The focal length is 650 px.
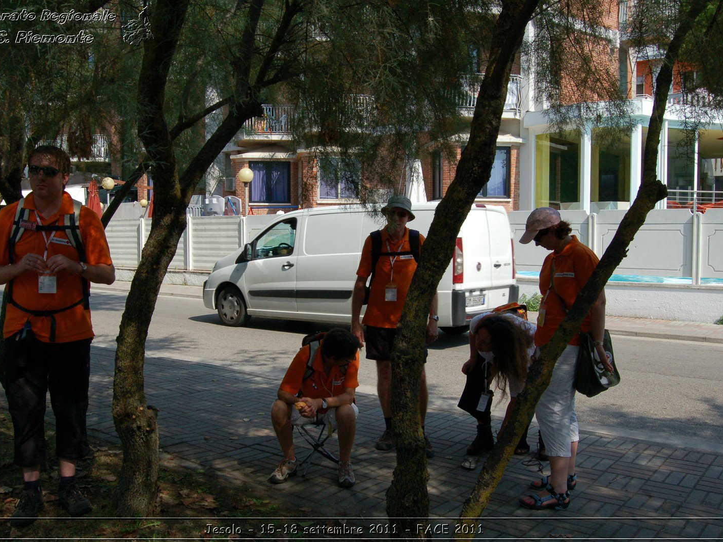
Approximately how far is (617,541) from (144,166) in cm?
320

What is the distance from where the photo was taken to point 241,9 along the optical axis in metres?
4.25

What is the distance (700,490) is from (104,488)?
3.82 m

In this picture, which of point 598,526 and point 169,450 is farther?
point 169,450

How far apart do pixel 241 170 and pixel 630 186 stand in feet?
45.0

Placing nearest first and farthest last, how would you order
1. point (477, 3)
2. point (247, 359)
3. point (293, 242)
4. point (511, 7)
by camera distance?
point (511, 7) → point (477, 3) → point (247, 359) → point (293, 242)

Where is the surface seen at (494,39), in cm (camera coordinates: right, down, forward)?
(65, -113, 322)

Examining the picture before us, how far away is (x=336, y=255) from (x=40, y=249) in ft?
24.2

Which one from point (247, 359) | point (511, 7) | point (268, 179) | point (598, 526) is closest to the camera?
point (511, 7)

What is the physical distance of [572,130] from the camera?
16.8 feet

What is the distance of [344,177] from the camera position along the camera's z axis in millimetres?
5104

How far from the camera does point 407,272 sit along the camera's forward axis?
5152mm

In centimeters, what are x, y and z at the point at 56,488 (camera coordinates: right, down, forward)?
(-187, 133, 394)

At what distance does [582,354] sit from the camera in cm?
400

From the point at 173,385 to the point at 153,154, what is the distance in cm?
420

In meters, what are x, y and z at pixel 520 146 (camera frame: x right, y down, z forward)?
(5.62, -4.39, 23.15)

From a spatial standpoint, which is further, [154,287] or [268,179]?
[268,179]

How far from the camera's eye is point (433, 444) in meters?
5.26

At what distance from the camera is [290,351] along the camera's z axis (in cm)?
961

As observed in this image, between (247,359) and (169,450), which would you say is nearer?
(169,450)

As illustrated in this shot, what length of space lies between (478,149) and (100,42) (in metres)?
2.17

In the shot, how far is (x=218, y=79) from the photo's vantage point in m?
4.36

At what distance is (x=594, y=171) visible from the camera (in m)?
23.6
